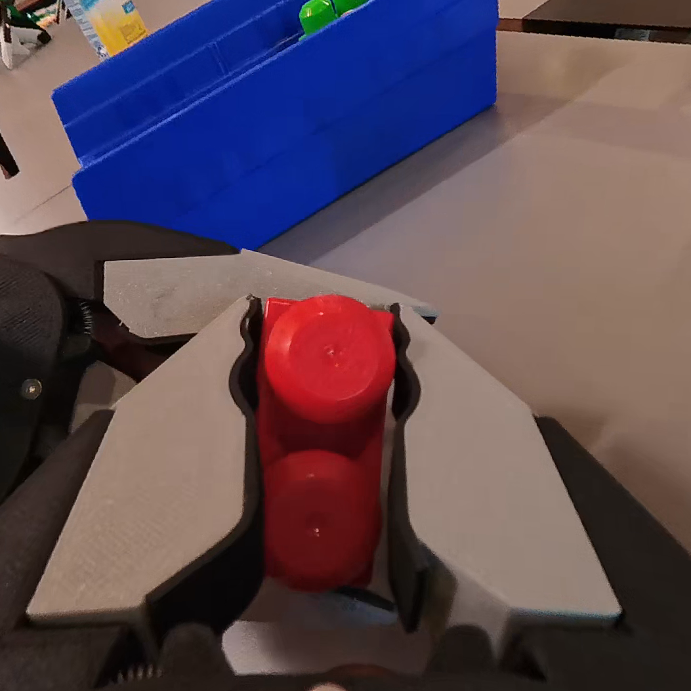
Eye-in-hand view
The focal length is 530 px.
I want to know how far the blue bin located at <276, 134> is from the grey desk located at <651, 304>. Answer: 0.218 m.
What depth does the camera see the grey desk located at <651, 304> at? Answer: 0.230 m.
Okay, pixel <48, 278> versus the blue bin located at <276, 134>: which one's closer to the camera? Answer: Pixel <48, 278>.
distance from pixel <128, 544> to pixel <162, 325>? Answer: 0.093 m.
